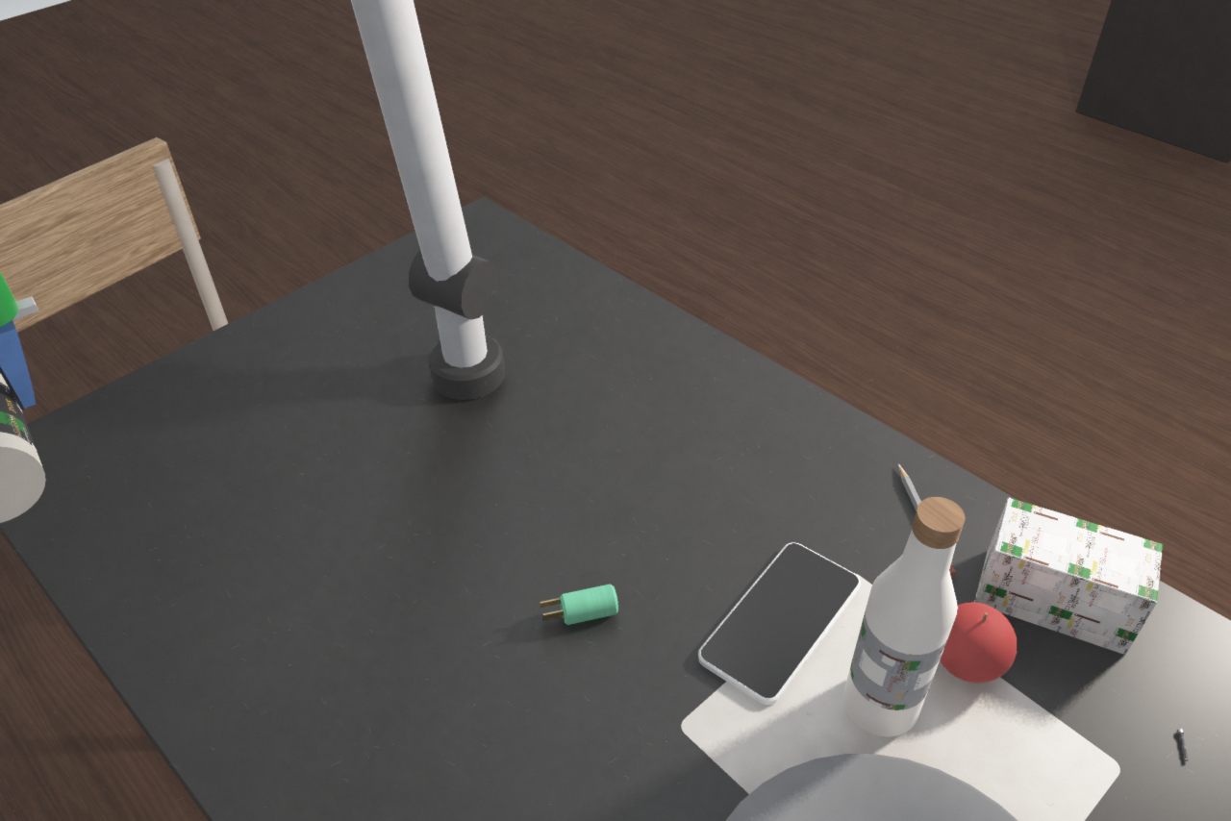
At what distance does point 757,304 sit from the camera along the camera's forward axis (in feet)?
8.55

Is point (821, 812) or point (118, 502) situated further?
point (118, 502)

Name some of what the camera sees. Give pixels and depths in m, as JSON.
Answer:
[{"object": "phone", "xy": [779, 623], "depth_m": 0.847}, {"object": "box", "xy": [1070, 575], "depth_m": 0.799}]

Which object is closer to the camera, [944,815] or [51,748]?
[944,815]

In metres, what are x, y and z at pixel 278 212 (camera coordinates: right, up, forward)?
(-1.007, 0.590, 2.970)

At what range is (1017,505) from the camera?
0.85 meters

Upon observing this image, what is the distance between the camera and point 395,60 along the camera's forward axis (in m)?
0.80

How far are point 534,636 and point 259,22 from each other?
3.87 meters

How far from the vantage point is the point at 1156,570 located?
0.80 metres

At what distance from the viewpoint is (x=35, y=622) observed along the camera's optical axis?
1.91 meters

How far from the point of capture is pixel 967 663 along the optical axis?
2.558 feet

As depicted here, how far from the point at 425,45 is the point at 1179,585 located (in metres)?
3.16

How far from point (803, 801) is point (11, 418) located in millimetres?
588

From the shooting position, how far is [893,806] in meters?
0.73

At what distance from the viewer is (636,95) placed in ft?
11.46

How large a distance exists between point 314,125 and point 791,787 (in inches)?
123.37

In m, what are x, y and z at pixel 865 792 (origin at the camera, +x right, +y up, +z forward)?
(0.184, -0.282, 0.733)

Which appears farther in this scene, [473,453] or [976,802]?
[473,453]
